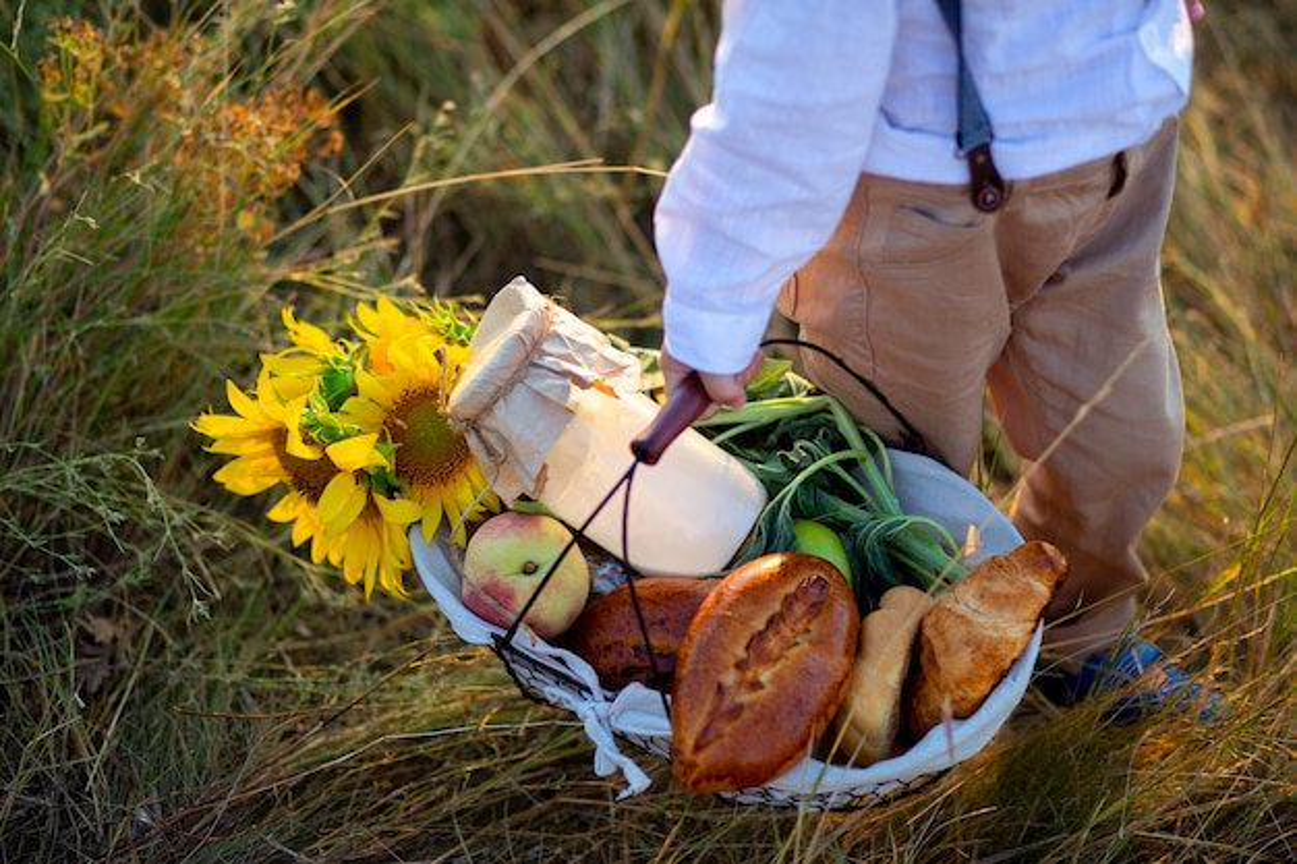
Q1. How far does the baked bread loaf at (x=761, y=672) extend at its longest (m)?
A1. 0.16

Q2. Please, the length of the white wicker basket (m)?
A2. 0.36

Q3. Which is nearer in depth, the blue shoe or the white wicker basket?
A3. white wicker basket

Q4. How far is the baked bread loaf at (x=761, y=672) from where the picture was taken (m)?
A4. 1.34

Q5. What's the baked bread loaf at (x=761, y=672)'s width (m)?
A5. 0.10

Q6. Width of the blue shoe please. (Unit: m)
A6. 0.06

